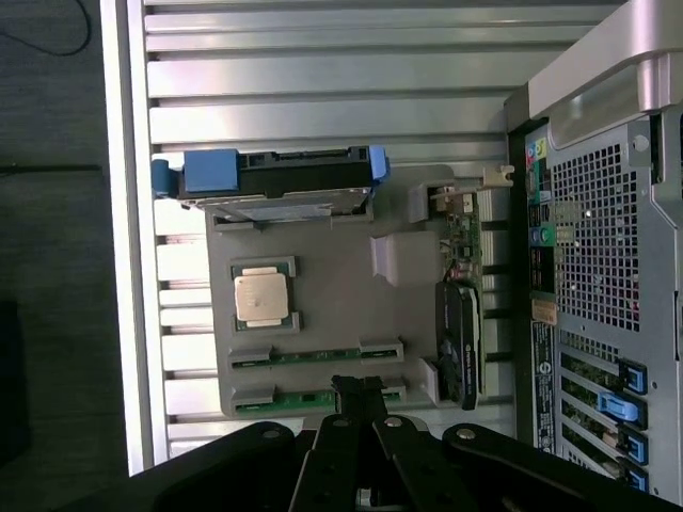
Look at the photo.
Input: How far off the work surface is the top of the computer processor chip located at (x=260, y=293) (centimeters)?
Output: 1.6
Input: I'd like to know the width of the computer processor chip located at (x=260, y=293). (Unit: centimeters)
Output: 4.3
